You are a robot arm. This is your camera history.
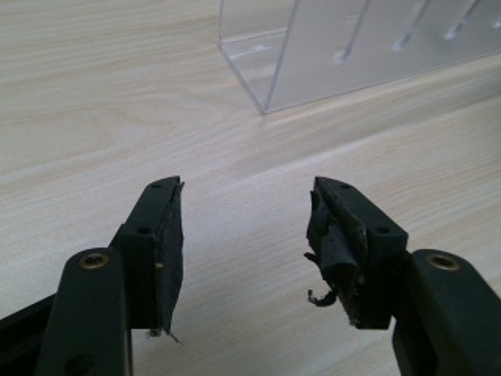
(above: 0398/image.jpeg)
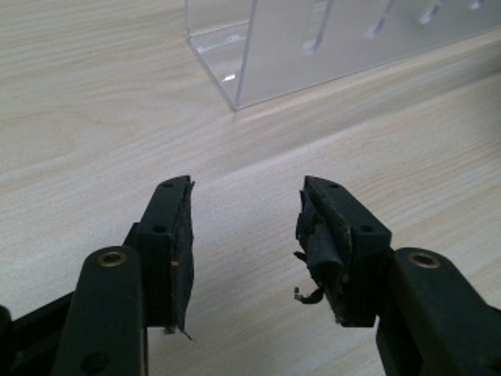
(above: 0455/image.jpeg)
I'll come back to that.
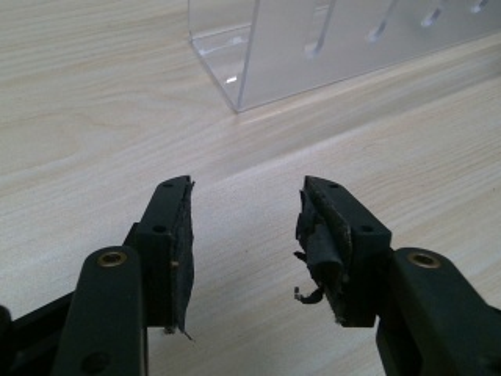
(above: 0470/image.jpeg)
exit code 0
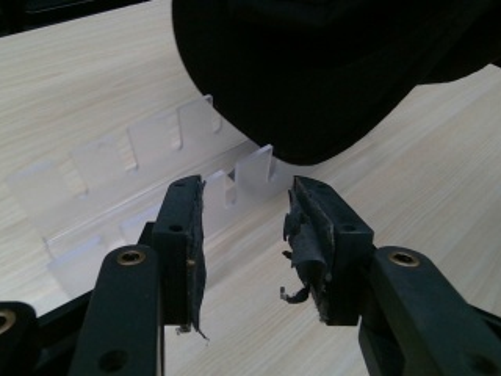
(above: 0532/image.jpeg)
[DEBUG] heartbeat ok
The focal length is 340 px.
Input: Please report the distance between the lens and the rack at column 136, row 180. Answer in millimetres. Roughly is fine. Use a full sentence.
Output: Along the camera's viewing axis, the rack at column 136, row 180 is 247 mm out.
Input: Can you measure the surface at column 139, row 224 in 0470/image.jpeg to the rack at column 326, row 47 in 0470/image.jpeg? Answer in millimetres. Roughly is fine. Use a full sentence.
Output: The segment joining the surface at column 139, row 224 in 0470/image.jpeg and the rack at column 326, row 47 in 0470/image.jpeg has a length of 143 mm.
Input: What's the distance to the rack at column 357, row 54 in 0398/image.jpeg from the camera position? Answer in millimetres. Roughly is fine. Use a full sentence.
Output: In camera coordinates, the rack at column 357, row 54 in 0398/image.jpeg has a depth of 187 mm.
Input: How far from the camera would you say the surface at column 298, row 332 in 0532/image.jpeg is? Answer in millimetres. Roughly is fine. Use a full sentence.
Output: The range from the camera to the surface at column 298, row 332 in 0532/image.jpeg is 220 mm.
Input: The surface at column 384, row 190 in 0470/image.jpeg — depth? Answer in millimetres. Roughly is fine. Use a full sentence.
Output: The surface at column 384, row 190 in 0470/image.jpeg has a depth from the camera of 178 mm.
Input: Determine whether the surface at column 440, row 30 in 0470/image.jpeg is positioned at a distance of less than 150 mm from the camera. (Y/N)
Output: N
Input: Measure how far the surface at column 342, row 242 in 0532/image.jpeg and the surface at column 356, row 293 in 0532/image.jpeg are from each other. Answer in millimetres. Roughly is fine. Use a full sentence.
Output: The actual distance between the surface at column 342, row 242 in 0532/image.jpeg and the surface at column 356, row 293 in 0532/image.jpeg is close to 14 mm.
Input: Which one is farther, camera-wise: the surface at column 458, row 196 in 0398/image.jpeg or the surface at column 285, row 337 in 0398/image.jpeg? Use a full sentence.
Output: When the surface at column 458, row 196 in 0398/image.jpeg and the surface at column 285, row 337 in 0398/image.jpeg are compared by camera distance, the farther is the surface at column 458, row 196 in 0398/image.jpeg.
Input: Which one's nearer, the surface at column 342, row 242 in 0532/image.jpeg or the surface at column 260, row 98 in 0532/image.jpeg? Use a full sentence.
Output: Between the surface at column 342, row 242 in 0532/image.jpeg and the surface at column 260, row 98 in 0532/image.jpeg, the lens is nearest to the surface at column 342, row 242 in 0532/image.jpeg.
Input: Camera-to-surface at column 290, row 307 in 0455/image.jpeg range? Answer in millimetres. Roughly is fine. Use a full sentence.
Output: The surface at column 290, row 307 in 0455/image.jpeg sits 140 mm from the camera.
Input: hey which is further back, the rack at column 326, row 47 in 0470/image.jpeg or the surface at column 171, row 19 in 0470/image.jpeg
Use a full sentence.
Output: Of the rack at column 326, row 47 in 0470/image.jpeg and the surface at column 171, row 19 in 0470/image.jpeg, the camera is farther from the surface at column 171, row 19 in 0470/image.jpeg.
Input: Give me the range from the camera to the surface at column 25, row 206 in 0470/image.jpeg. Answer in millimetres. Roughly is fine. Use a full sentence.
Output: Relative to the camera, the surface at column 25, row 206 in 0470/image.jpeg sits at a depth of 143 mm.
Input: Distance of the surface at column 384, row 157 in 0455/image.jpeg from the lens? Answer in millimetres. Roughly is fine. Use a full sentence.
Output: Relative to the camera, the surface at column 384, row 157 in 0455/image.jpeg sits at a depth of 188 mm.
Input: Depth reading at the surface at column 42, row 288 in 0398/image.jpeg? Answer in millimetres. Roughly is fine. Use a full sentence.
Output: The distance between the lens and the surface at column 42, row 288 in 0398/image.jpeg is 129 mm.
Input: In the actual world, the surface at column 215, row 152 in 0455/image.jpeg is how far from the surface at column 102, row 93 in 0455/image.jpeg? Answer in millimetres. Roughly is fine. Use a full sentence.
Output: Between the surface at column 215, row 152 in 0455/image.jpeg and the surface at column 102, row 93 in 0455/image.jpeg, the distance is 72 mm.
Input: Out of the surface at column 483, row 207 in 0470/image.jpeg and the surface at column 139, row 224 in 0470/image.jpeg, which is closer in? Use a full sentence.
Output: Of the surface at column 483, row 207 in 0470/image.jpeg and the surface at column 139, row 224 in 0470/image.jpeg, the lower depth value goes to the surface at column 139, row 224 in 0470/image.jpeg.
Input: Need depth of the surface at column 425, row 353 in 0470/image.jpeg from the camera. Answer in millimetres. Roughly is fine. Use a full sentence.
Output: The range from the camera to the surface at column 425, row 353 in 0470/image.jpeg is 58 mm.
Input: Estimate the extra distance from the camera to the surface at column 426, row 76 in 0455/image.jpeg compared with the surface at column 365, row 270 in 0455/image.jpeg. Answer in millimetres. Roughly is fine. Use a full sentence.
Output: With the surface at column 365, row 270 in 0455/image.jpeg set to zero depth, the surface at column 426, row 76 in 0455/image.jpeg sits at 150 mm.
